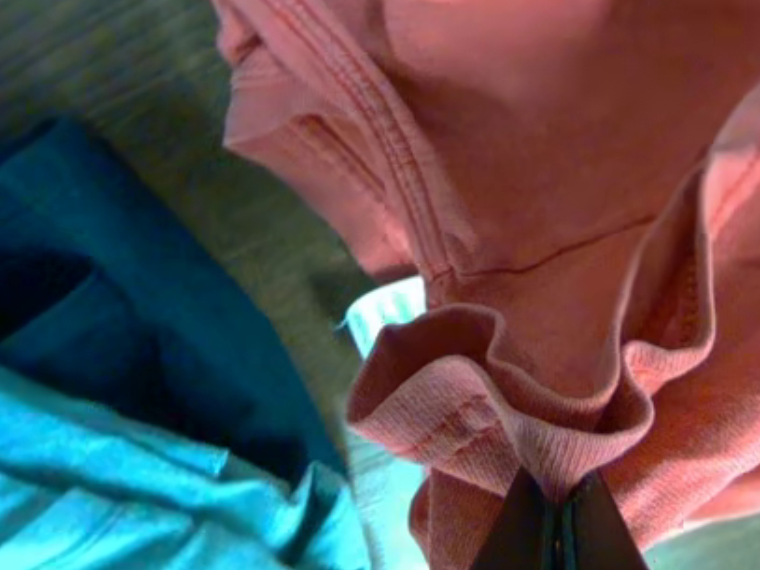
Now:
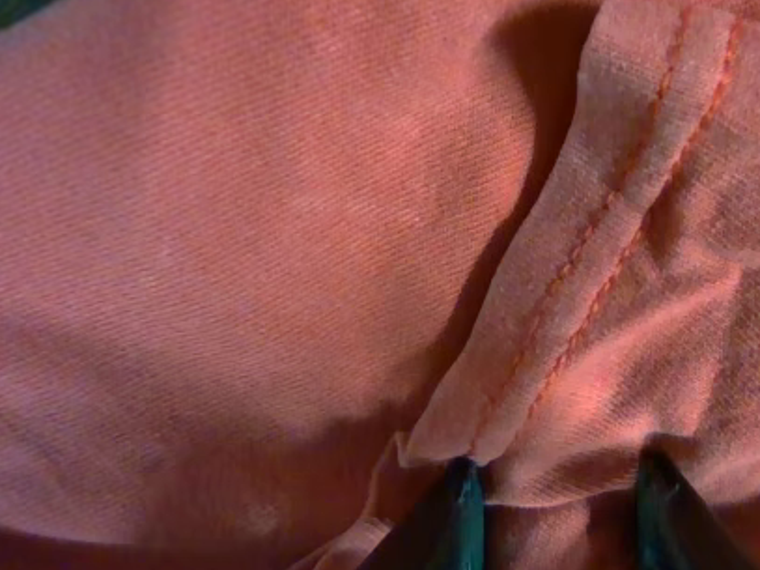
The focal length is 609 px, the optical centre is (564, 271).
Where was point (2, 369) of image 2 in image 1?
[475, 85]
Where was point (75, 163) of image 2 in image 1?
out of view
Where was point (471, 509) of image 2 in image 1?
on the gripper
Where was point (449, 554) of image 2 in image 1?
on the gripper
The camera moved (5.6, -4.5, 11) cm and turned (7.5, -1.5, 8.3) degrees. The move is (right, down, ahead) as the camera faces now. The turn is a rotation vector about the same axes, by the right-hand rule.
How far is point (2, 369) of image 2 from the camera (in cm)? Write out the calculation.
In image 1: (475, 85)
Lens distortion: too large to triangulate
Depth ≈ 9.2 cm
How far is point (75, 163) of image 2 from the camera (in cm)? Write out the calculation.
In image 1: out of view, so can't triangulate
Depth ≈ 8.6 cm
